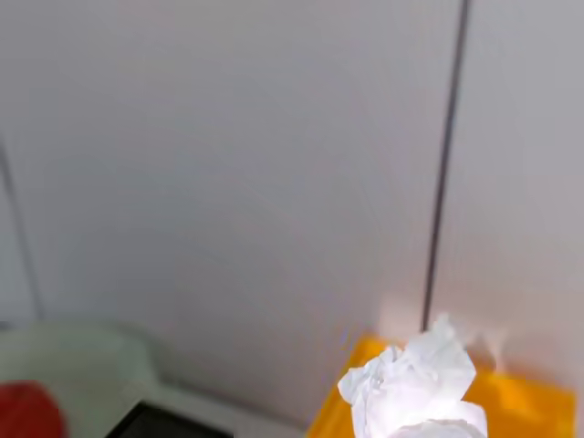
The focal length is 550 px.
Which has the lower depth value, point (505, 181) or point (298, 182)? Point (505, 181).
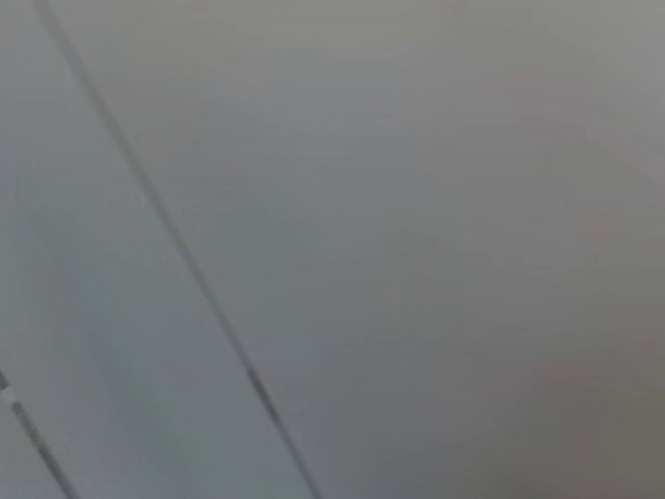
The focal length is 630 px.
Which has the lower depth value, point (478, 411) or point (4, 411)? Point (478, 411).
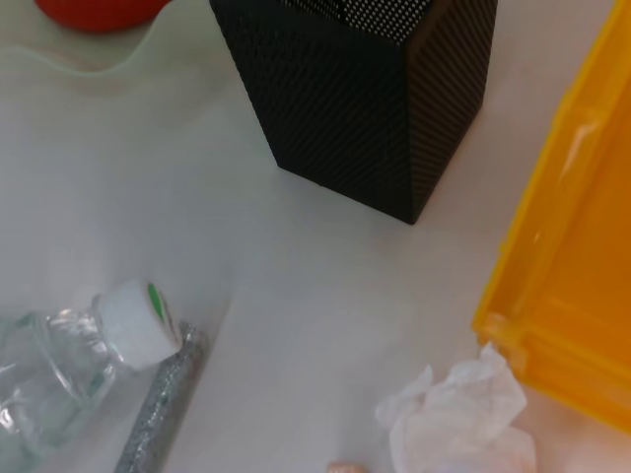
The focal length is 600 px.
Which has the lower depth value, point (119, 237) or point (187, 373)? Point (187, 373).
